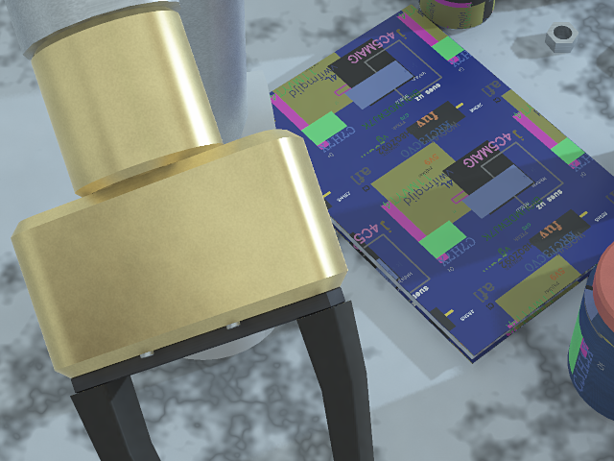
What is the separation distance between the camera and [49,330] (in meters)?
0.561

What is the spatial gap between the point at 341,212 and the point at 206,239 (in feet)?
1.468

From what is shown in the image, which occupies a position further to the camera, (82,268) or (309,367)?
(309,367)

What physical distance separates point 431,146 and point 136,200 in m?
0.491

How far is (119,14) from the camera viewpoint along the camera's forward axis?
547 mm

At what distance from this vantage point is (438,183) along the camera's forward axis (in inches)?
39.32

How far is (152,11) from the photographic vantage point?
1.813 feet

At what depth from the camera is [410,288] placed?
953mm

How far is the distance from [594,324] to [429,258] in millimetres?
138

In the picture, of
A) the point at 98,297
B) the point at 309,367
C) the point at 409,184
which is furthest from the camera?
the point at 409,184

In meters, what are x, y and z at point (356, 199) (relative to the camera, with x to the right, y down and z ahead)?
(0.031, -0.020, 0.992)

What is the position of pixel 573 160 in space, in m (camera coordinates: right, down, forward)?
(0.172, -0.045, 1.010)

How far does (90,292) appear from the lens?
1.817ft

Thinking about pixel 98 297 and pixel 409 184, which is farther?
pixel 409 184

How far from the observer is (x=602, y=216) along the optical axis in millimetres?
984

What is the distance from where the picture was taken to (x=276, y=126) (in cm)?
102.6

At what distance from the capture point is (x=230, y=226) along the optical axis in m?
0.539

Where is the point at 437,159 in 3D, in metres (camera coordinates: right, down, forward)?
(0.084, -0.045, 1.010)

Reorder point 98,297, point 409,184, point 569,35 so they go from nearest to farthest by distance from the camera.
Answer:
point 98,297 < point 409,184 < point 569,35

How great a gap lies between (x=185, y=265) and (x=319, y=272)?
4.7 centimetres

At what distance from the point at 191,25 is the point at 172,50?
16.3cm

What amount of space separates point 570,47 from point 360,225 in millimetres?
211
